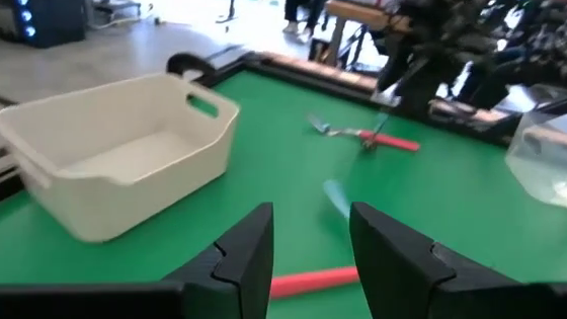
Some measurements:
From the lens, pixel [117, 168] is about 37 cm away.
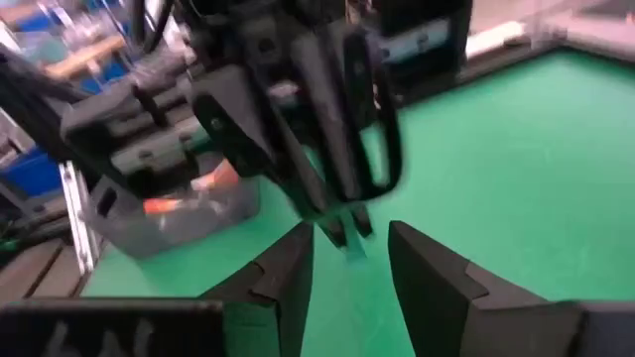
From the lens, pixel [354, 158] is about 12 cm away.
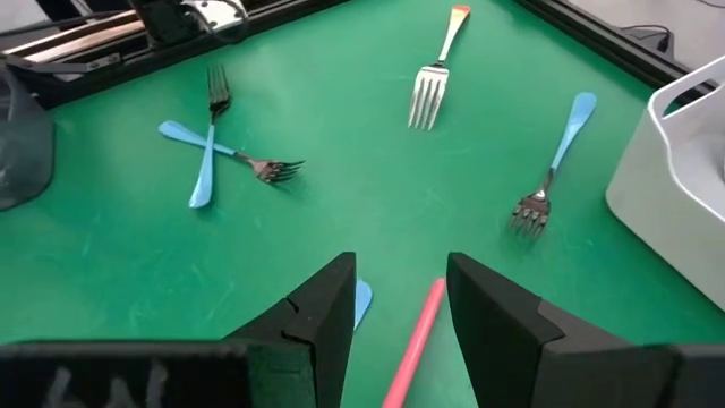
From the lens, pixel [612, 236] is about 25 cm away.
